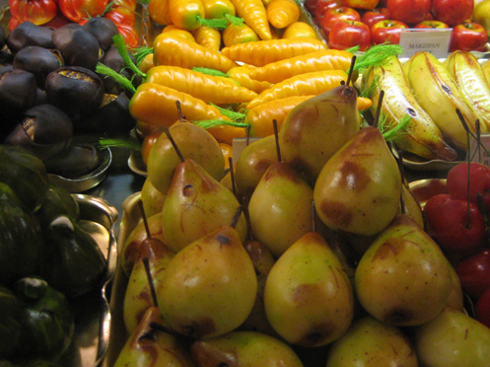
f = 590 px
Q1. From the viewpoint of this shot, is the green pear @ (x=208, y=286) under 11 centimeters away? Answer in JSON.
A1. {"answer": false}

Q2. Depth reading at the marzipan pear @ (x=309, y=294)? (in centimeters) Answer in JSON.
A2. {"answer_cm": 24.3}

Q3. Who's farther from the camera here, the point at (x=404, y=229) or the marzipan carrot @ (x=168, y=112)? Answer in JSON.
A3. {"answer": "marzipan carrot @ (x=168, y=112)"}

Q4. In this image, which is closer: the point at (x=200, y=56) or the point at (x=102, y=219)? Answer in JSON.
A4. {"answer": "point at (x=102, y=219)"}

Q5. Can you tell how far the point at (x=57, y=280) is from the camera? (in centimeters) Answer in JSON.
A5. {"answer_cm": 30.7}

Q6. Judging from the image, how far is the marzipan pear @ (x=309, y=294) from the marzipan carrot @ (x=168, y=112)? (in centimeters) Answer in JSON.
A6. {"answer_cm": 23.9}

